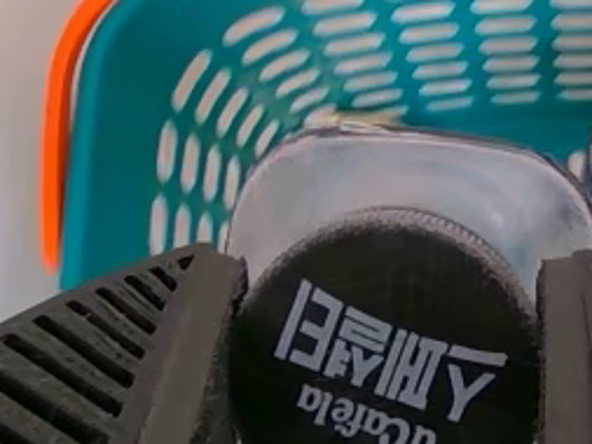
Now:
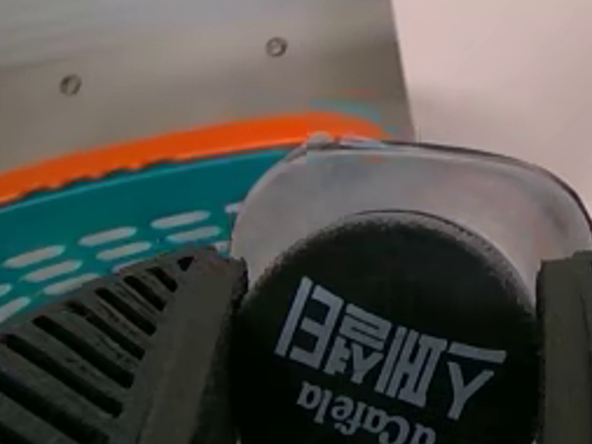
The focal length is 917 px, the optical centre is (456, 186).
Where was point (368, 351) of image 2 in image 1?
moved
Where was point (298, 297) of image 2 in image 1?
moved
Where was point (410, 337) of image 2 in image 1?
moved
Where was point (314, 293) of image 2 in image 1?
moved
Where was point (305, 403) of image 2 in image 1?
moved
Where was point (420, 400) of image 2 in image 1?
moved
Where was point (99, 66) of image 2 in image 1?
out of view
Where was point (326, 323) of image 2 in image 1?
moved
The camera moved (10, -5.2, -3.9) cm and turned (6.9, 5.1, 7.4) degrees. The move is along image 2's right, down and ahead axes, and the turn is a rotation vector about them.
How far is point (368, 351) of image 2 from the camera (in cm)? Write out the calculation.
Same point in image 1: it moved, so can't triangulate
Estimated depth ≈ 11.1 cm
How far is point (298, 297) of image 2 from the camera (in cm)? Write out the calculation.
Same point in image 1: it moved, so can't triangulate
Estimated depth ≈ 11.2 cm
